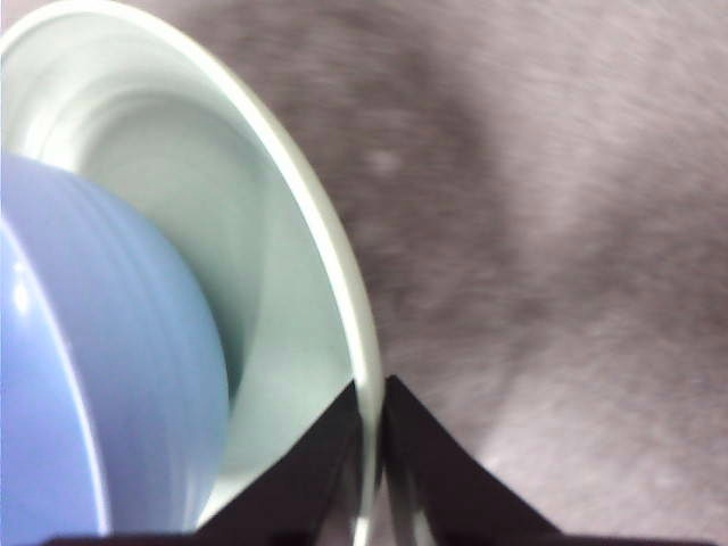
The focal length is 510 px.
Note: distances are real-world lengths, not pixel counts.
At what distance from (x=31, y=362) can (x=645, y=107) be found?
19.3 cm

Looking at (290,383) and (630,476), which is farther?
(290,383)

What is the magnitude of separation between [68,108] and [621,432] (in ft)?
0.594

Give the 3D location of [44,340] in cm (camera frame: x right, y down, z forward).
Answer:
(-10.7, 2.3, 16.8)

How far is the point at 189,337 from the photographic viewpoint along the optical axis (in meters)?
0.126

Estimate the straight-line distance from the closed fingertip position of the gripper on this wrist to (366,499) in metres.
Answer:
0.024

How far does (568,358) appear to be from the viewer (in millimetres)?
124

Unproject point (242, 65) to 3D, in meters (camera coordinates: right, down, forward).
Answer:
(-0.043, -0.069, 0.171)

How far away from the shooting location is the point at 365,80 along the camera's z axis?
148mm

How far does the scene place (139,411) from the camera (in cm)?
10.5

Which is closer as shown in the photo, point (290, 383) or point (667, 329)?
point (667, 329)

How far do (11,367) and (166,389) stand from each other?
0.092 metres

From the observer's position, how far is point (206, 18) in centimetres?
17.9

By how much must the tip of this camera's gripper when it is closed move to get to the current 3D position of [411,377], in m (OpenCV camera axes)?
(0.010, 0.000, 0.022)

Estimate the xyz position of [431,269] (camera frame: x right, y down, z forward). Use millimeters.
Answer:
(16, -1, 140)

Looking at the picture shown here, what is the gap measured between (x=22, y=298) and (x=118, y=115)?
0.067 metres

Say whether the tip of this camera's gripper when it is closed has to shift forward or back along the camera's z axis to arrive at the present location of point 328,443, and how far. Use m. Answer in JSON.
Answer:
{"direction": "back", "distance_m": 0.034}

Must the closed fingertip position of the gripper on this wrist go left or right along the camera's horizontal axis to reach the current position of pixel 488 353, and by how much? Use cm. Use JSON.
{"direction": "right", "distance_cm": 2.9}

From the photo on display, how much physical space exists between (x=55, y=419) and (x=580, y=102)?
18.0 centimetres

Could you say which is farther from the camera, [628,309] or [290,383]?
[290,383]

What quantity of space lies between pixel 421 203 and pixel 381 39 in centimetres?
4.8

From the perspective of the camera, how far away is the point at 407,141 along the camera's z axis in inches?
5.59

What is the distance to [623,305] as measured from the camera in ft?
0.386

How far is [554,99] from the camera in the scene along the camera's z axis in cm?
12.3

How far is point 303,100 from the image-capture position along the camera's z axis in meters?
0.159
